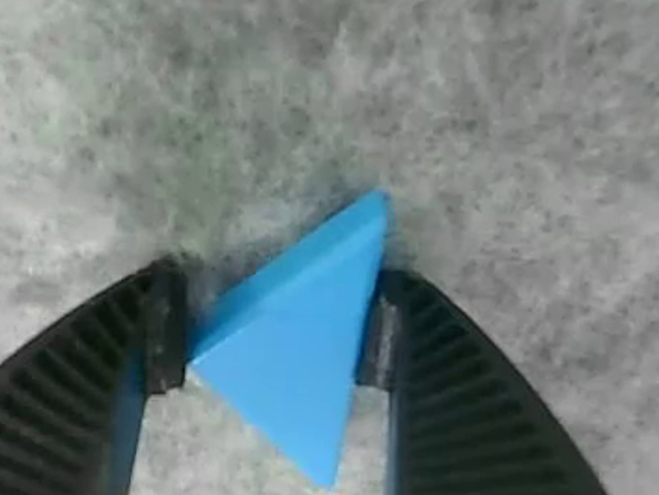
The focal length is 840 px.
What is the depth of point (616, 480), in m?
0.125
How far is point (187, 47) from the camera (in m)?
0.097
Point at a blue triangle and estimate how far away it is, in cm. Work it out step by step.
Position in the image: (288, 342)
Edges: (211, 308), (364, 342)
Size in the image = sqrt((364 - 211)^2 + (342 - 308)^2) = 157 px
True size ≈ 2.0 cm
Distance from the camera = focal length * true size / size in the image = 840 * 2.0 / 157 = 10.7 cm
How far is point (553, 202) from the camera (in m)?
0.105
